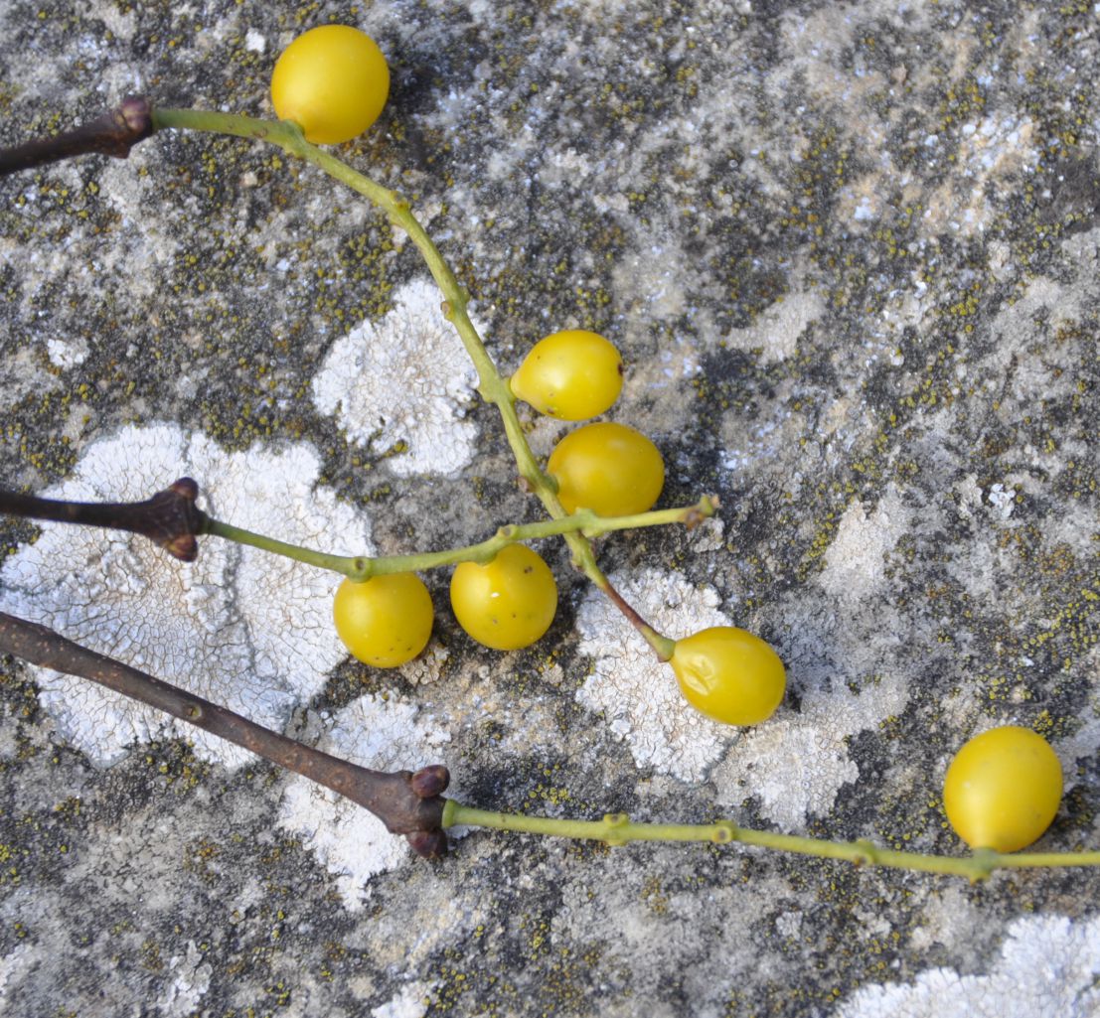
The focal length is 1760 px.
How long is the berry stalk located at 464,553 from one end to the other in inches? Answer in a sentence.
Along its longest axis, the berry stalk located at 464,553 measures 1.4 inches.
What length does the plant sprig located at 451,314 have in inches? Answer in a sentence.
The longest visible dimension of the plant sprig located at 451,314 is 2.1 inches.
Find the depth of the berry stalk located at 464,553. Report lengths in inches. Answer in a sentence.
The estimated depth of the berry stalk located at 464,553 from the camera is 4.9 inches.
